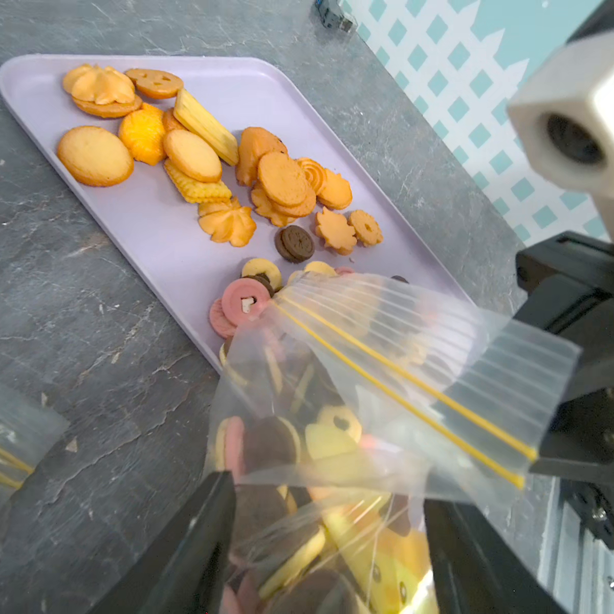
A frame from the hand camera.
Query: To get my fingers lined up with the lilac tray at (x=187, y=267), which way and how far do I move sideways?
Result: Left: 9.2 cm
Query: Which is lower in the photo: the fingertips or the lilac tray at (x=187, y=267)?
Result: The fingertips
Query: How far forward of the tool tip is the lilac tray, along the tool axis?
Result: 14.9 cm
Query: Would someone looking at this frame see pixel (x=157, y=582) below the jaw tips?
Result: Yes
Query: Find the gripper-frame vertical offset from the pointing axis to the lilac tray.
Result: Up: 0.2 cm
